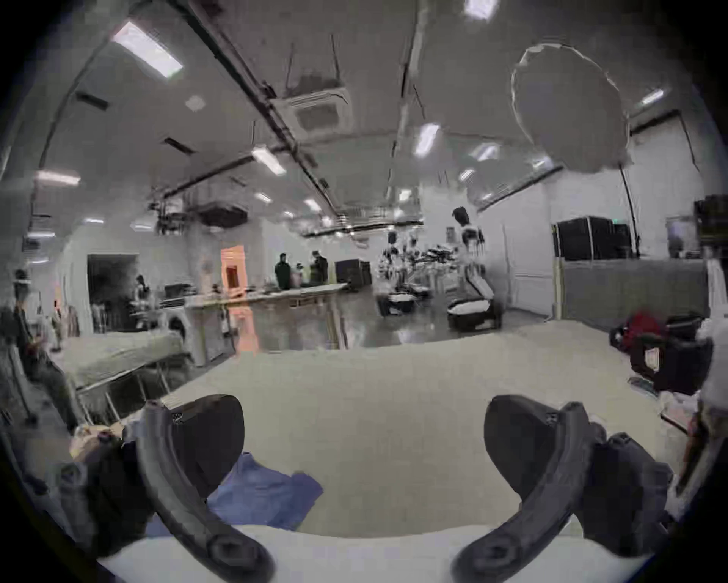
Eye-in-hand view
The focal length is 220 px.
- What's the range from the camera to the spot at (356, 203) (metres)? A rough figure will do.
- 8.20 m
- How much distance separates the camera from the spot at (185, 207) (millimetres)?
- 5008 mm
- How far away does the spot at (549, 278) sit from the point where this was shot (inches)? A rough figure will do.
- 82 in
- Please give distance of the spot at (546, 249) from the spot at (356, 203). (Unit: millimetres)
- 7330 mm
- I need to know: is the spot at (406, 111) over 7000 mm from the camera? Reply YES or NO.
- NO
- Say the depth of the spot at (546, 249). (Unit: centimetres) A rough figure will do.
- 205 cm
